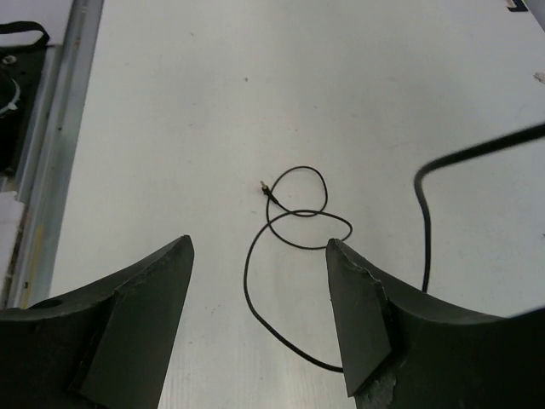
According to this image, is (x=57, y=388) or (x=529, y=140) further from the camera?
(x=529, y=140)

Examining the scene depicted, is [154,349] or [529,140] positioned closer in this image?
[154,349]

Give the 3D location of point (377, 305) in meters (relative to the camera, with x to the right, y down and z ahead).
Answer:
(0.026, 0.024, 0.084)

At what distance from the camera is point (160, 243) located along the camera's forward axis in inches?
13.62

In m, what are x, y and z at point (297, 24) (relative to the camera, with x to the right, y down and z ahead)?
(0.038, -0.285, 0.510)

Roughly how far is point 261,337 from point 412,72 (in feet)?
1.368

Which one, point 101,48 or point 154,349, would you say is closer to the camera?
point 154,349

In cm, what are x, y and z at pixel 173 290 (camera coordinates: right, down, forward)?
(-3.6, 3.0, 12.1)

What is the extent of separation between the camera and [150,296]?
0.323 feet

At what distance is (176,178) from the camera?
0.381m

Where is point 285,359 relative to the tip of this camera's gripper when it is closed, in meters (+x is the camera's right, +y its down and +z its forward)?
(0.018, 0.121, 0.156)

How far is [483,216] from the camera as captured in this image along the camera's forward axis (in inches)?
15.05

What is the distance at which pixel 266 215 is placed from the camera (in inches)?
14.44

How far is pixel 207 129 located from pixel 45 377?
0.381 metres

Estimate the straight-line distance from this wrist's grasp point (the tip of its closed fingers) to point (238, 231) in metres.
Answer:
0.210

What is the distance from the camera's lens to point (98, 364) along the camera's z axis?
0.068 metres

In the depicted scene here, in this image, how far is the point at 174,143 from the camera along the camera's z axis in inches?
15.81

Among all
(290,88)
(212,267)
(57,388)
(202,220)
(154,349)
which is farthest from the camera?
(290,88)

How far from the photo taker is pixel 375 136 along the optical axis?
424 mm

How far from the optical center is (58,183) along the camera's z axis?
37.2 cm

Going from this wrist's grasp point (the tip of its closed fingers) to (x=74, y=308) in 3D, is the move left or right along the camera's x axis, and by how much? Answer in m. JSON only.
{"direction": "left", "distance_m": 0.035}

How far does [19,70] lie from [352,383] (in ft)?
1.769

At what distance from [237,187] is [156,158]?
0.338ft

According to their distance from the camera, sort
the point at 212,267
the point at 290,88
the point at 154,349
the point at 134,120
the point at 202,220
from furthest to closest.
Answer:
the point at 290,88, the point at 134,120, the point at 202,220, the point at 212,267, the point at 154,349

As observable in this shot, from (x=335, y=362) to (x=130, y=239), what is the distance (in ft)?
0.776

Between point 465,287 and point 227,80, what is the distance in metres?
0.381

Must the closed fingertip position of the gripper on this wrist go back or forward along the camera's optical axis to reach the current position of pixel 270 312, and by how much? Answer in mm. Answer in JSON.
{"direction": "forward", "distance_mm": 173}
